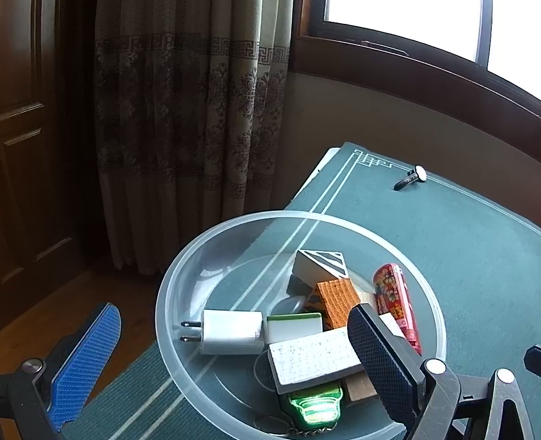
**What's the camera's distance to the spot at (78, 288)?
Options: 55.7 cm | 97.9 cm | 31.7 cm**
97.9 cm

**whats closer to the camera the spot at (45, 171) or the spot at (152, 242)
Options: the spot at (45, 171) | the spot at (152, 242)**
the spot at (45, 171)

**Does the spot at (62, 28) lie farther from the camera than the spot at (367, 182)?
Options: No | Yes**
Yes

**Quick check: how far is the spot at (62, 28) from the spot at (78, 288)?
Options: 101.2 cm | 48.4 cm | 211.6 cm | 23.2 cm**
101.2 cm

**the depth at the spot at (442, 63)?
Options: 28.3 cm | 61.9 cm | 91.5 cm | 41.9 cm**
61.9 cm

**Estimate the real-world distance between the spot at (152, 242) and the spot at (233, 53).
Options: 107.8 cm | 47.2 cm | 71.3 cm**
71.3 cm

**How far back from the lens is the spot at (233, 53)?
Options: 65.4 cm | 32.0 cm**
65.4 cm

